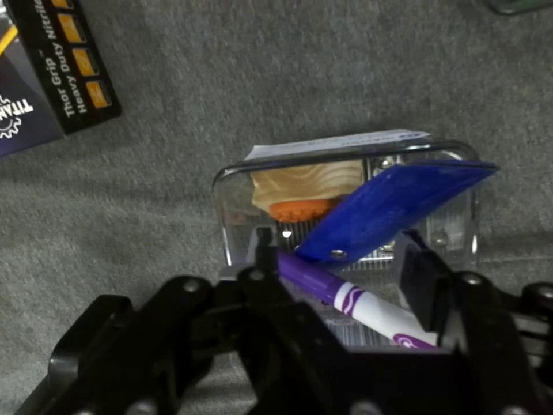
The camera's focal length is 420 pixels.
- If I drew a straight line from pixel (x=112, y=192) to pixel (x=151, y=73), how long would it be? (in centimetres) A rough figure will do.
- Around 8 centimetres.
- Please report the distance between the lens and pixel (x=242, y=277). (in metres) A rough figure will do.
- Estimated at 0.12 metres.
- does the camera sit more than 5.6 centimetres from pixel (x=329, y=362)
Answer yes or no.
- Yes
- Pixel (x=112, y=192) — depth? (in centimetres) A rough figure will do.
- Roughly 27 centimetres.
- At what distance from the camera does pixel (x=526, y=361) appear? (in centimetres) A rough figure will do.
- That's 9 centimetres.
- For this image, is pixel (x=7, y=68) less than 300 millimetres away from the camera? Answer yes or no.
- Yes
